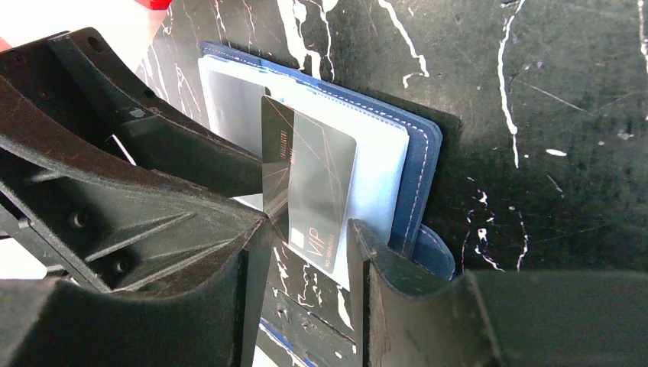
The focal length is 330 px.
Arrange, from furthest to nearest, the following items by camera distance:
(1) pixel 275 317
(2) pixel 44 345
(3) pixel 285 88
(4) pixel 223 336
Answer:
(1) pixel 275 317
(3) pixel 285 88
(4) pixel 223 336
(2) pixel 44 345

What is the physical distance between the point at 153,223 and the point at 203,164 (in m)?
0.043

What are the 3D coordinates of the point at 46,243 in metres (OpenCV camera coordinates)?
(-0.114, 0.023, 0.135)

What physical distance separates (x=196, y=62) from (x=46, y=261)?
0.481 ft

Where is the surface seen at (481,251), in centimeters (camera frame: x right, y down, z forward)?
(5.5, 2.2, 11.4)

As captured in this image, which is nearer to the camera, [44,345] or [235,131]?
[44,345]

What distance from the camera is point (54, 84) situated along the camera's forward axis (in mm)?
145

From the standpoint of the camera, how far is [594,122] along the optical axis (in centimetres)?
7.8

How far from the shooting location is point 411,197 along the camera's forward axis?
0.398 feet

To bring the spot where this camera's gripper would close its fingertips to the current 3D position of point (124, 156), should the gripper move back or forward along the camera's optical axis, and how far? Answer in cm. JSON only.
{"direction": "forward", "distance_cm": 2.2}

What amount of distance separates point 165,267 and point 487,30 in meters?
0.158

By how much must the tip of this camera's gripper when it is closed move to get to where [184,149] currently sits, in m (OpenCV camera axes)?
(-0.065, -0.037, 0.022)

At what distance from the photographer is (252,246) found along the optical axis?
0.111m

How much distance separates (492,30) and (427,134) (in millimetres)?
33

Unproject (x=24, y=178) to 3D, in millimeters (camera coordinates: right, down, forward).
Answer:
(-110, -3, 120)

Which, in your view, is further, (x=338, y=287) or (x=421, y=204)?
(x=338, y=287)

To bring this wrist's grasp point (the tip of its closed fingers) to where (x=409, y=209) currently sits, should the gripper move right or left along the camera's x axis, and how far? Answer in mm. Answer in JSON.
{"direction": "right", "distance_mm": 40}

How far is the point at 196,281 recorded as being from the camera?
0.253 ft

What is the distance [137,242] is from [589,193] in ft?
0.567

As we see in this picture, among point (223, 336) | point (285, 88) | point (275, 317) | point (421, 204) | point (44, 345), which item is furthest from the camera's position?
point (275, 317)

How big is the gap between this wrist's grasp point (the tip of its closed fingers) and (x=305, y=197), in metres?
0.019

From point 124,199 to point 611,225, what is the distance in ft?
0.550

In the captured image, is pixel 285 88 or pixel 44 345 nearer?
pixel 44 345

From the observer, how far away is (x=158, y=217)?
14.7 cm

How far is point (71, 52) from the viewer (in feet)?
0.478

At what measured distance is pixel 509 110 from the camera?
0.091 metres

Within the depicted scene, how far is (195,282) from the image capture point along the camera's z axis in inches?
3.04
